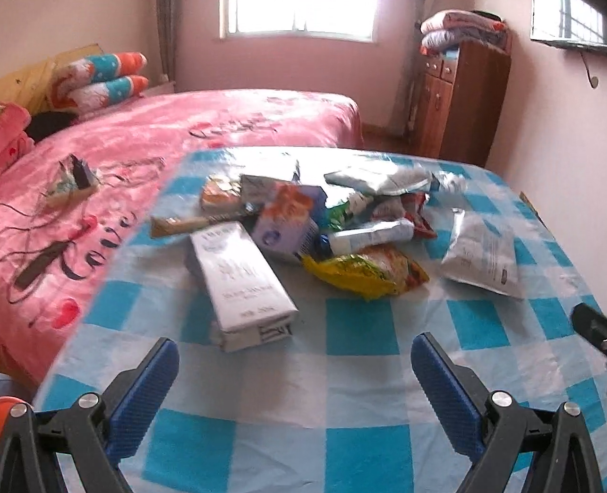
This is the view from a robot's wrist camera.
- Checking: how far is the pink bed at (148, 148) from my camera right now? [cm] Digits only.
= 78.8
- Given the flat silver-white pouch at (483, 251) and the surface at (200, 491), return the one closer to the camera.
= surface at (200, 491)
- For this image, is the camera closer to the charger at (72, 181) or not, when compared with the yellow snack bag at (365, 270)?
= no
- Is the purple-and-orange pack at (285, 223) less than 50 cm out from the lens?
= yes
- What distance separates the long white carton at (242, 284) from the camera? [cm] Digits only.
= 20.7
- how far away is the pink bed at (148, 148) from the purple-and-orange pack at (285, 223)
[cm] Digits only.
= 77.3
